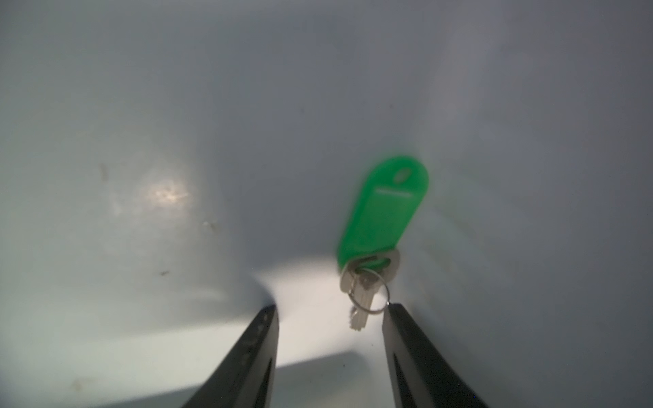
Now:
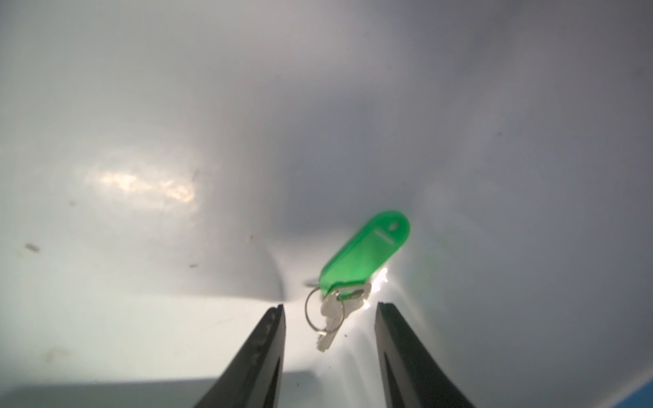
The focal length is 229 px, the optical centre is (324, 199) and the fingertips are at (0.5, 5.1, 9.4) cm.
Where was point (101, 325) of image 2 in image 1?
[103, 353]
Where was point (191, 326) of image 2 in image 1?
[196, 332]
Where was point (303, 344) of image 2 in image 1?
[336, 325]
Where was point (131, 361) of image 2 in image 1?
[157, 374]
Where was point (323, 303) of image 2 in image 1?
[340, 279]
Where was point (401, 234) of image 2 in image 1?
[418, 182]
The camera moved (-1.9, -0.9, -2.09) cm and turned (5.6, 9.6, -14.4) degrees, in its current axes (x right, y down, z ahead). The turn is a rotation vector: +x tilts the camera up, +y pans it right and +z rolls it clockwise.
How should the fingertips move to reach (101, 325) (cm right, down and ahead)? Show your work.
Match in image 1: (103, 353)
Lens distortion: small
Without the rotation = (103, 353) rotated by (-5.6, -9.6, 14.4) degrees = (-58, 344)
Disparity in x = -58 - 101 = -159 px
Pixels from centre = -58 - 324 = -382 px
Depth = (focal length * move right - pixels from centre * move ahead) / disparity = (229 * (-1.9) - (-382) * (-2.09)) / (-159) = (-435.1 - 798.38) / (-159) = -1233.48 / (-159) = 7.8 cm
Right of the camera ≈ -7.6 cm
Down from the camera ≈ 4.0 cm
Offset = (right, down, depth) - fingertips = (-7.6, 4.0, 7.8) - (0.5, 5.1, 9.4) = (-8.1, -1.1, -1.6) cm
If I closed now, would that point be between the fingertips? no
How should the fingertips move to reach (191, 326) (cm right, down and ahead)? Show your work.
Match in image 1: (196, 332)
Lens distortion: small
Without the rotation = (196, 332) rotated by (-5.6, -9.6, 14.4) degrees = (89, 335)
Disparity in x = 89 - 191 = -102 px
Pixels from centre = 89 - 324 = -235 px
Depth = (focal length * move right - pixels from centre * move ahead) / disparity = (229 * (-1.9) - (-235) * (-2.09)) / (-102) = (-435.1 - 491.15) / (-102) = -926.25 / (-102) = 9.1 cm
Right of the camera ≈ -5.3 cm
Down from the camera ≈ 4.7 cm
Offset = (right, down, depth) - fingertips = (-5.3, 4.7, 9.1) - (0.5, 5.1, 9.4) = (-5.8, -0.4, -0.3) cm
If I closed now, would that point be between the fingertips? no
